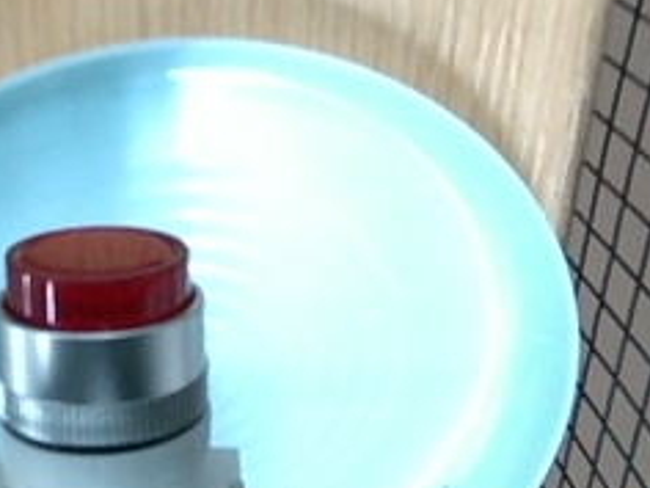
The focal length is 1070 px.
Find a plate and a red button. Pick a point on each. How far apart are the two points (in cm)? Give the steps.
Plate: pixel (375, 260), depth ~ 25.7 cm
Red button: pixel (81, 279), depth ~ 12.8 cm
Gap across the image ~ 5.9 cm
Depth gap = 25.7 - 12.8 = 12.9 cm
Straight-line distance = sqrt(gap across the image**2 + depth gap**2) = sqrt(5.9**2 + 12.9**2) = 14.2 cm
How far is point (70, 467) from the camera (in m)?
0.131
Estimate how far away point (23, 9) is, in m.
0.228
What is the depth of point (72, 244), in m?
0.141
